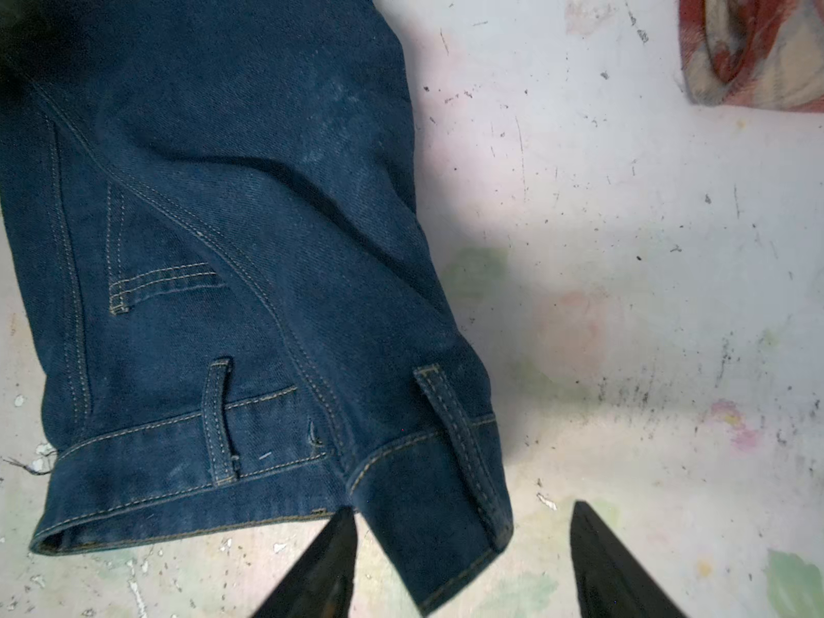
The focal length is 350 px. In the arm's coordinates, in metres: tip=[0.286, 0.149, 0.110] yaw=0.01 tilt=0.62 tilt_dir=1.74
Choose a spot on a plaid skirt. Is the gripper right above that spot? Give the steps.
Plaid skirt: pixel (812, 58)
Where the gripper would land: (475, 448)
Gap right in the image ~ 0.167 m
Gap up in the image ~ 0.177 m
Image right, in the arm's axes = (cos(yaw), sin(yaw)) = (cos(0.01), sin(0.01)) = (1.000, 0.010)
Image up, in the arm's axes = (-sin(yaw), cos(yaw)) = (-0.010, 1.000)
Move = gap right * image right + gap up * image up = 0.167 * (1.000, 0.010) + 0.177 * (-0.010, 1.000) = (0.165, 0.179) m
New position = tip + move = (0.286, 0.149) + (0.165, 0.179) = (0.451, 0.328) m
Length of the move = sqrt(0.165**2 + 0.179**2) = 0.243 m
Lined up (within 0.02 m)? 0.243 >= 0.02, so no
